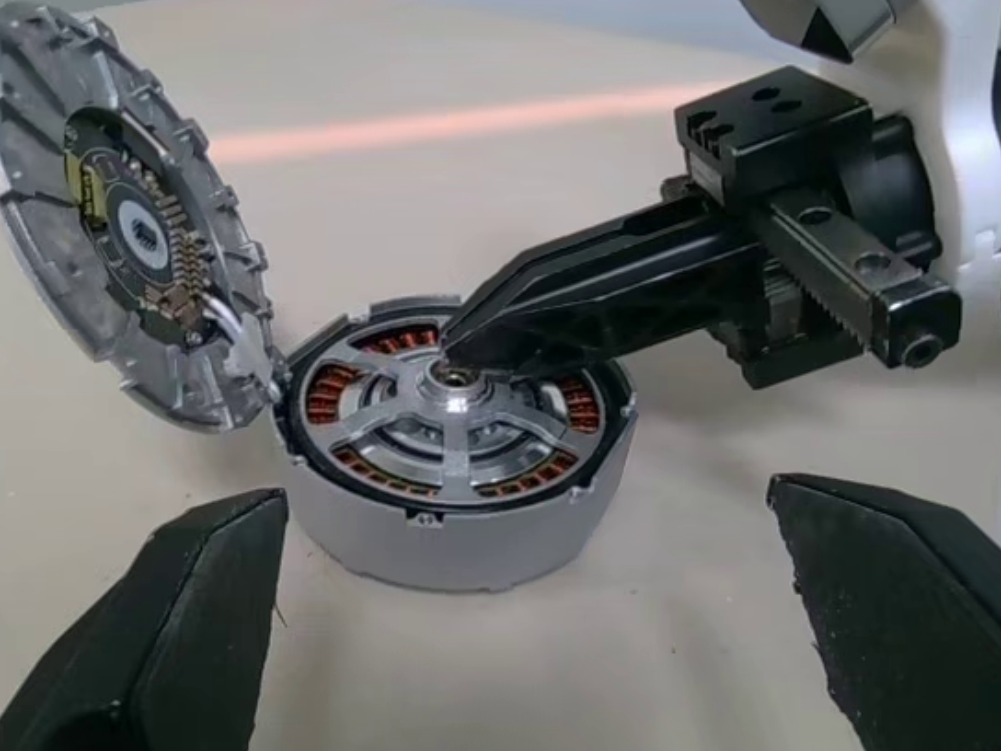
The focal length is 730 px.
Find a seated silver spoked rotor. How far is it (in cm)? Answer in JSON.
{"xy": [453, 424], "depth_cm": 16.6}
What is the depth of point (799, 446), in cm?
20.7
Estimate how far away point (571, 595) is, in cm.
17.0
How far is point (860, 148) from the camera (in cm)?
13.9
